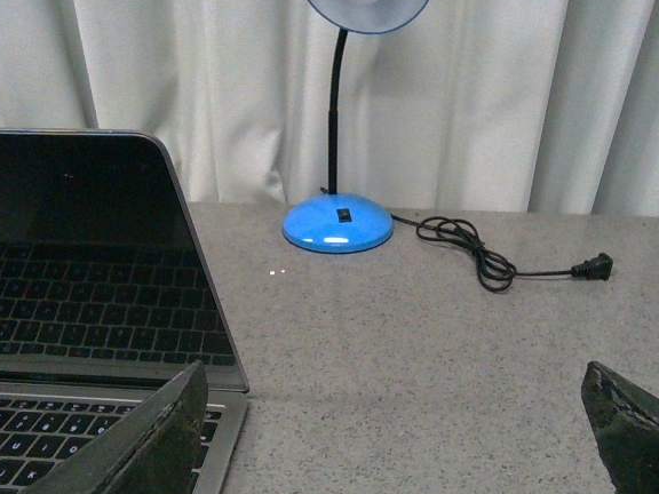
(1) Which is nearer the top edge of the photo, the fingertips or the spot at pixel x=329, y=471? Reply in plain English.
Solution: The fingertips are closer to the top edge than the spot at pixel x=329, y=471.
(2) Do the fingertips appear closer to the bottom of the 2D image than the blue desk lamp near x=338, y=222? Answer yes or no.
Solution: Yes.
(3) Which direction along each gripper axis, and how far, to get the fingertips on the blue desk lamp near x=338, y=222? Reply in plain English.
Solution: Move 0.022m left, 0.152m down and 0.422m forward.
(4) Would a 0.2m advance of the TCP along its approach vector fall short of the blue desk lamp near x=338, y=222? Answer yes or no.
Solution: Yes.
